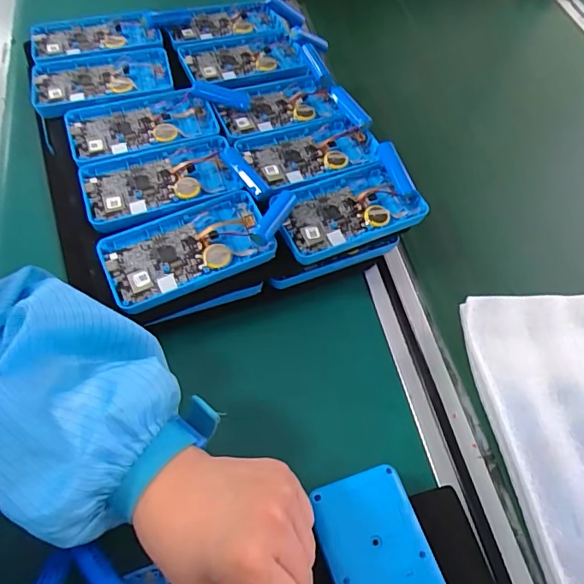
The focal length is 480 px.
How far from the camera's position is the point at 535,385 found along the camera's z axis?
35.8cm

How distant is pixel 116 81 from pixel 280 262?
0.229m

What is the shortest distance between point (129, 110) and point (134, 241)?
0.435ft

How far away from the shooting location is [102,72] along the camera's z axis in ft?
1.446

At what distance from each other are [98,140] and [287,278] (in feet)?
0.629

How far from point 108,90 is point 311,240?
0.766 ft

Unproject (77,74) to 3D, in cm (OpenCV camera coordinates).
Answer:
(-19.5, -19.7, 44.0)

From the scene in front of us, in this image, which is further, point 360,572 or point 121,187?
point 121,187

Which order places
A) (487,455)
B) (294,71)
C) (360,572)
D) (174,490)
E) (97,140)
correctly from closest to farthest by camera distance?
(174,490)
(360,572)
(487,455)
(97,140)
(294,71)

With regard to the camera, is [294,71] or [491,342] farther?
[294,71]

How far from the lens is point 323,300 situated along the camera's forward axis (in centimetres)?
40.9

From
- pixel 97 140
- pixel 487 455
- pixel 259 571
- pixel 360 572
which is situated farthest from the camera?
pixel 97 140

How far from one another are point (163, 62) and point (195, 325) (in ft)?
0.847

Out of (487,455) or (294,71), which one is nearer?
(487,455)

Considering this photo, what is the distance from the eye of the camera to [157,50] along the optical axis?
45.8 cm

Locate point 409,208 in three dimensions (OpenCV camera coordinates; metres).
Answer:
(0.098, -0.069, 0.402)

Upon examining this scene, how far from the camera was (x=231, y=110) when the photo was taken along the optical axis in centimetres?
42.7

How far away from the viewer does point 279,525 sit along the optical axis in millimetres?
229

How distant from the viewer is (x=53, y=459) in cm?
24.4

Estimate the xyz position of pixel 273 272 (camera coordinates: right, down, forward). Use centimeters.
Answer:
(-1.4, -1.5, 37.9)

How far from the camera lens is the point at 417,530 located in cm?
29.8

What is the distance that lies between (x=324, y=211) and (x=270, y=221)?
0.055m

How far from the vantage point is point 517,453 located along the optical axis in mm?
327
